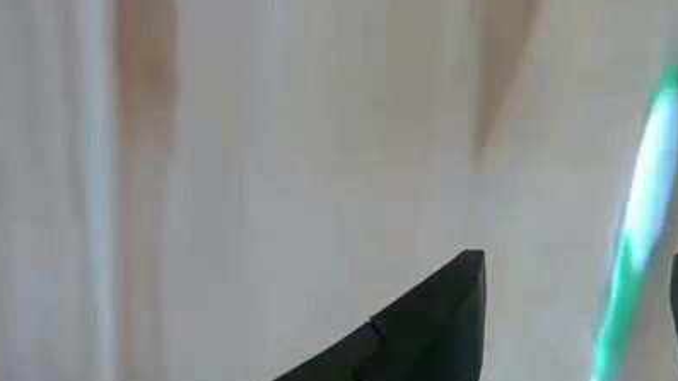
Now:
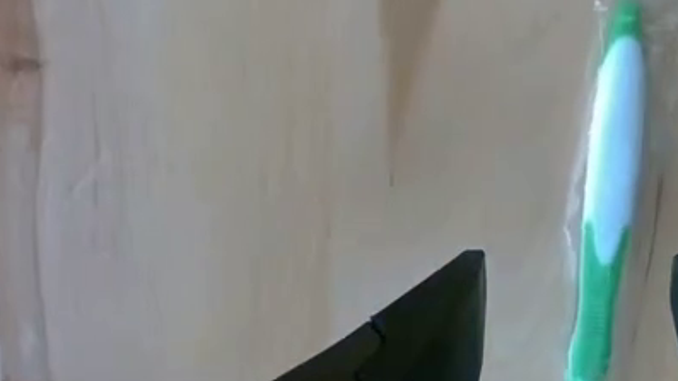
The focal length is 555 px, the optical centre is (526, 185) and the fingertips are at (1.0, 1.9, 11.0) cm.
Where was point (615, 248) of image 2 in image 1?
[646, 258]
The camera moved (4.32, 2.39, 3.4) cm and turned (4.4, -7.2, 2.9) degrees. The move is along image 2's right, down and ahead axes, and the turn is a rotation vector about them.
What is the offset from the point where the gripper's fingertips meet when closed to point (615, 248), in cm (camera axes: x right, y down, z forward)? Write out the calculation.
Same point in image 1: (646, 258)
Lens distortion: small
With the camera's turn undone = (646, 258) rotated by (-4.4, 7.2, -2.9) degrees = (728, 297)
Parallax in x = 728 - 615 = 113 px
Pixels from centre = 728 - 526 = 202 px
Depth = (focal length * move right - pixels from centre * move ahead) / parallax = (555 * 4.32 - 202 * 3.4) / 113 = (2397.6 - 686.8) / 113 = 1710.8 / 113 = 15.1 cm
Right of the camera = (x - centre x) * depth / focal length = (615 - 526) * 15.1 / 555 = 2.4 cm
Down from the camera = (y - centre y) * depth / focal length = (248 - 185) * 15.1 / 555 = 1.7 cm
Offset = (right, down, depth) - fingertips = (2.4, 1.7, 15.1) - (1.0, 1.9, 11.0) = (1.4, -0.2, 4.1) cm
Between the fingers? no
